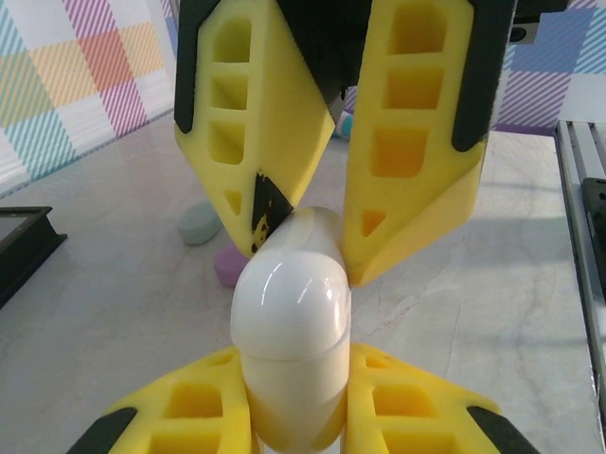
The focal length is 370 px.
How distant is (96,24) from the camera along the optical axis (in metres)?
0.641

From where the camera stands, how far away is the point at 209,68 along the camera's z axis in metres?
0.090

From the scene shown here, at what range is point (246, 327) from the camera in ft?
0.203

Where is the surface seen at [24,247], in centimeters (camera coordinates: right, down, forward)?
(-28.5, 2.0, 38.3)

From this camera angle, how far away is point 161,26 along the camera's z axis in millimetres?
769

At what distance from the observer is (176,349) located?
0.985 feet

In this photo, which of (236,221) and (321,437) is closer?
(321,437)

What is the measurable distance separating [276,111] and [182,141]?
0.025 metres

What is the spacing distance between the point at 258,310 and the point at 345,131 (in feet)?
1.848

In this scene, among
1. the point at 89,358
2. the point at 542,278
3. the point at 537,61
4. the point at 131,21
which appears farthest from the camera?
the point at 131,21

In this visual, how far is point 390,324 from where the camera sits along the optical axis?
305 millimetres

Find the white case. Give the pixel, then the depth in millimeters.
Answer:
(289, 303), 61 millimeters

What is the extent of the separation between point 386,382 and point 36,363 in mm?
333

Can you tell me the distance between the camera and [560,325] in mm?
293

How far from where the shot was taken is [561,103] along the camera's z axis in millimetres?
602

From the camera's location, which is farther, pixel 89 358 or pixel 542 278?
pixel 542 278

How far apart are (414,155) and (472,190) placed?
0.044 feet

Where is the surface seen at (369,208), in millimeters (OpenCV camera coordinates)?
(14, -4, 75)

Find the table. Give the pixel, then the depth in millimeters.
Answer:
[473,313], 308 millimeters
